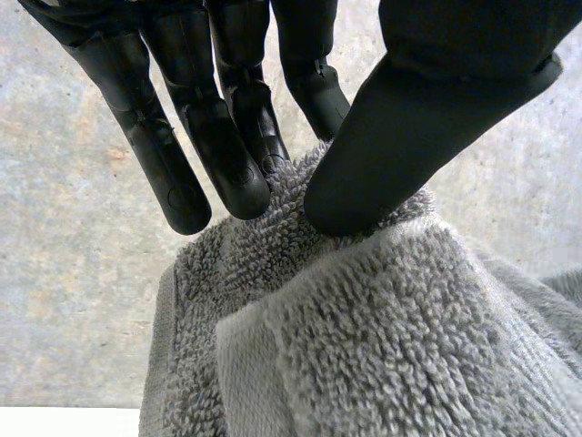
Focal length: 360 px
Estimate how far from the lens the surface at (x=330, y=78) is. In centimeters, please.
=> 14.9 centimeters
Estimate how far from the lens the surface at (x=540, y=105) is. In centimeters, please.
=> 88.8 centimeters
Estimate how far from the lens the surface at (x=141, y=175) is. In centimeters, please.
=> 59.0 centimeters
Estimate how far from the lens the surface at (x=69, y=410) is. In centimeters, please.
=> 55.0 centimeters
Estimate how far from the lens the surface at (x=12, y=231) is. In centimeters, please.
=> 53.0 centimeters
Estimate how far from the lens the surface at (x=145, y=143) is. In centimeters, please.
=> 12.3 centimeters
